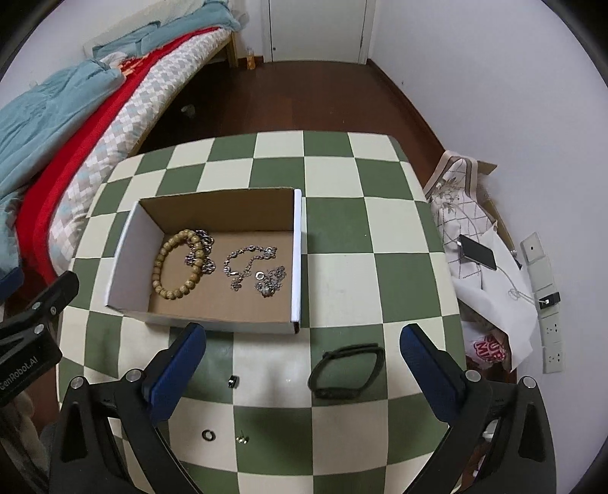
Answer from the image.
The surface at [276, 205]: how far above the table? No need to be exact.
It's 0.05 m up.

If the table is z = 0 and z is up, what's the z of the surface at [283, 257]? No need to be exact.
Its height is 0.00 m.

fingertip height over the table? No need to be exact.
The drop is 0.10 m.

